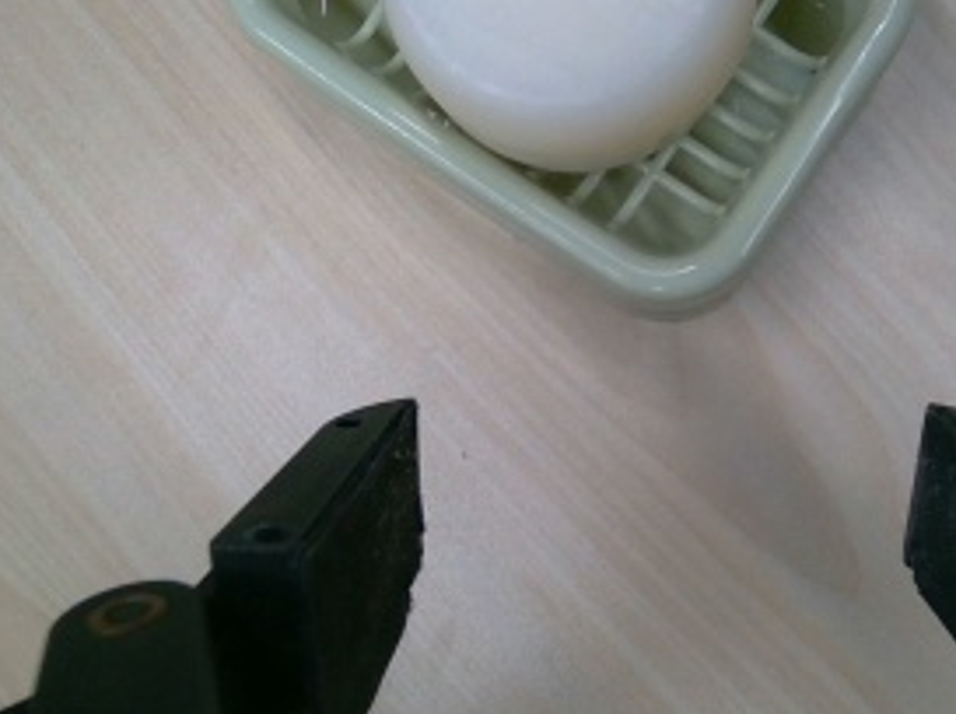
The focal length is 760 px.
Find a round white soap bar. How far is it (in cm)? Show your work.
Location: (569, 54)
Endpoints: (411, 71), (733, 71)
Size in the image = 733 - 411 = 322 px
Actual size: about 5.4 cm
Depth = focal length * actual size / size in the image = 760 * 5.4 / 322 = 12.7 cm
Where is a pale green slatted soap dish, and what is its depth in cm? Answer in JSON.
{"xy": [670, 250], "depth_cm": 15.5}
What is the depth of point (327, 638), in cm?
7.1
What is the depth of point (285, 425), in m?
0.18
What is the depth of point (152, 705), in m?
0.06
